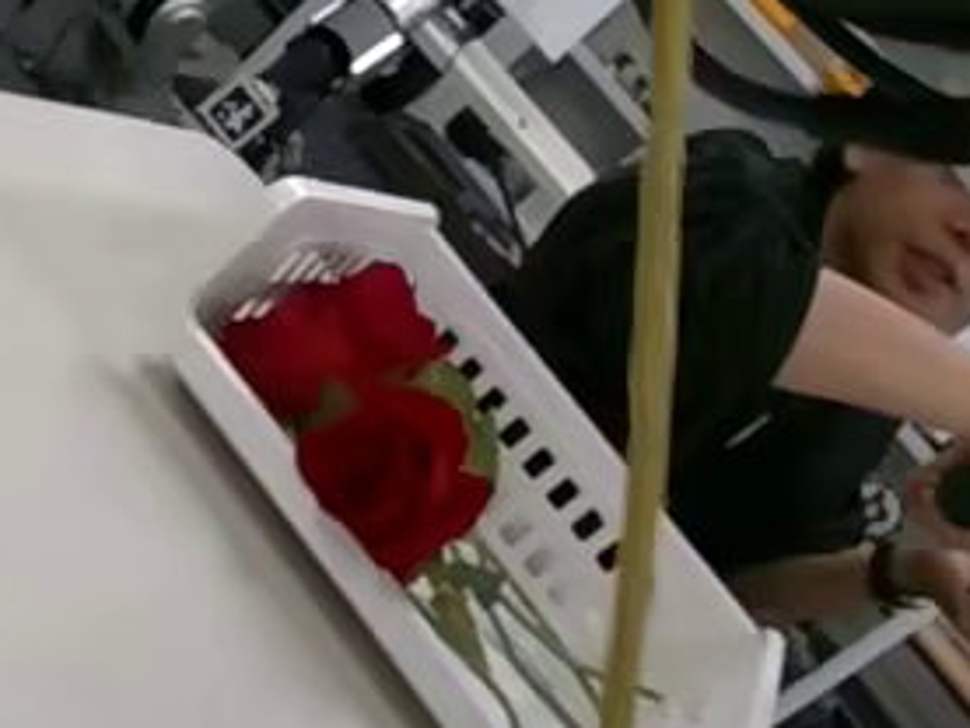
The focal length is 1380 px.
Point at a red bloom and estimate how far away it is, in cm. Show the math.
Position in the image: (397, 474)
Edge pixels: (350, 412), (458, 536)
Size in the image = √((458 - 350)² + (536 - 412)²) = 164 px
Real size ≈ 8.0 cm
Depth = focal length · real size / size in the image = 1380 · 8.0 / 164 = 67.3 cm
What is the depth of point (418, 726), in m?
0.681
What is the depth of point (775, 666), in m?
0.799
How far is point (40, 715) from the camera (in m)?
0.470
